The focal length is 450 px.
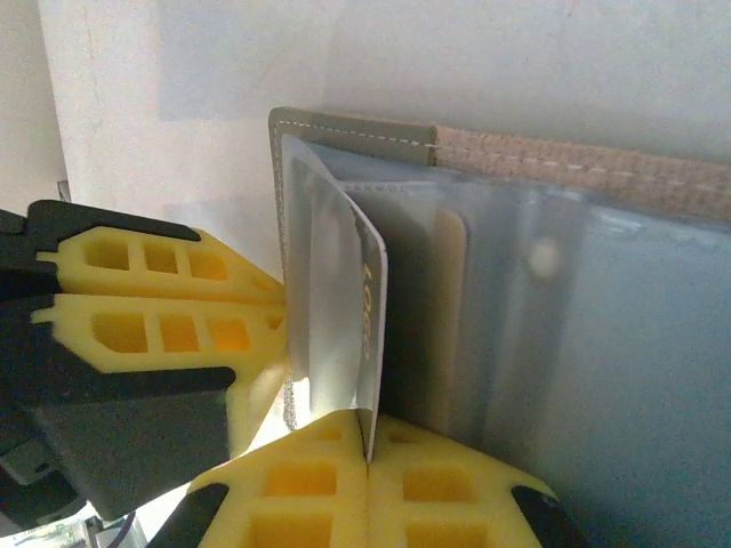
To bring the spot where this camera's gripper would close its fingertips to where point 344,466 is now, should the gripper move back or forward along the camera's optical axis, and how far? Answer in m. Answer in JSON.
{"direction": "back", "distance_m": 0.025}

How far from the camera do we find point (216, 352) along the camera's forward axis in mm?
100

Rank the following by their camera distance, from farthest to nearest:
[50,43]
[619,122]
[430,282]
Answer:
1. [50,43]
2. [430,282]
3. [619,122]

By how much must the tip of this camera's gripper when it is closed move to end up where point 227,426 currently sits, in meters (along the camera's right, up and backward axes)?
(-0.033, -0.002, -0.009)

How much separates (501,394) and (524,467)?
0.013m

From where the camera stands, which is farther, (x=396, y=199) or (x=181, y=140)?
(x=181, y=140)

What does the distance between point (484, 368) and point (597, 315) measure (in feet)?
0.069

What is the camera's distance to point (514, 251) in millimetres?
67

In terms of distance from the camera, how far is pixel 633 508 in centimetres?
6.3

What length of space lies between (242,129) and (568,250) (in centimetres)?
11.4

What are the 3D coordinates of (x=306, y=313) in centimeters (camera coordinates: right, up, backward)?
(-1.4, -1.0, -11.2)

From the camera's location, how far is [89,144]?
357 millimetres

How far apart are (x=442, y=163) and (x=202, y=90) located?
0.119 m

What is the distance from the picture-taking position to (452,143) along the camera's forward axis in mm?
79

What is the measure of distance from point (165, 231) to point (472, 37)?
0.290 ft

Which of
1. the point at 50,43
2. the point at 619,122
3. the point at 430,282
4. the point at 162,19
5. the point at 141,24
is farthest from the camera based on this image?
the point at 50,43

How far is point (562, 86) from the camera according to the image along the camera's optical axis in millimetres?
64

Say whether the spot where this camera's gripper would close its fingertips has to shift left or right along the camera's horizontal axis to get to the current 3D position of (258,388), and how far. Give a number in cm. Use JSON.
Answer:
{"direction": "left", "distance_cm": 2.5}

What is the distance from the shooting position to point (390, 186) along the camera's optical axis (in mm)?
82

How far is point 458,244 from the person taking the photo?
0.243 ft

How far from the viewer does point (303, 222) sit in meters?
0.107

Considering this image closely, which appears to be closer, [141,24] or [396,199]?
[396,199]

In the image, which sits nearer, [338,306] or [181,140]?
[338,306]

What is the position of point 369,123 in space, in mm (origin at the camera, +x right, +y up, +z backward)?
(1, 31, -93)

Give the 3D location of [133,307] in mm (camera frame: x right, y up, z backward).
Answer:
(-50, -7, -96)

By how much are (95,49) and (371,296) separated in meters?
0.300

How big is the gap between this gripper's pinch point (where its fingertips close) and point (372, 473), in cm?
2.7
